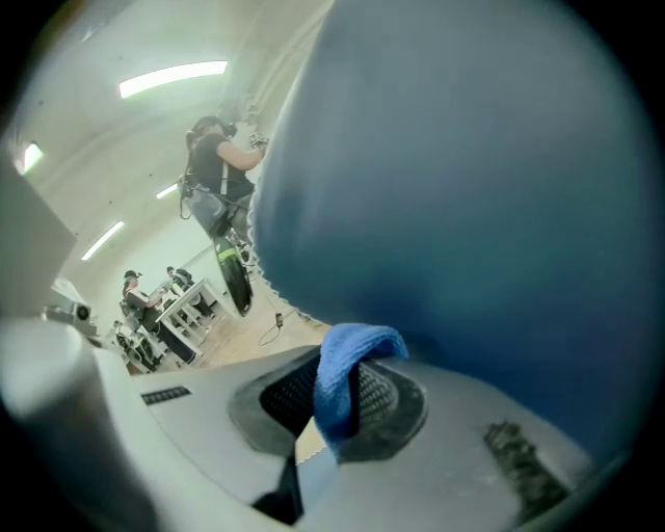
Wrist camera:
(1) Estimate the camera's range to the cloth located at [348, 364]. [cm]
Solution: 7.8 cm.
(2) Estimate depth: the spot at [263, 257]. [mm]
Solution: 100 mm.
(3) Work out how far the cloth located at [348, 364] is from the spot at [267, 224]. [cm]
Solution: 9.5 cm.
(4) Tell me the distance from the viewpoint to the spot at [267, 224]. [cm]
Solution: 9.2 cm.
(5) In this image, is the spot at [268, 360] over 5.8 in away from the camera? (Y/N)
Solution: N.
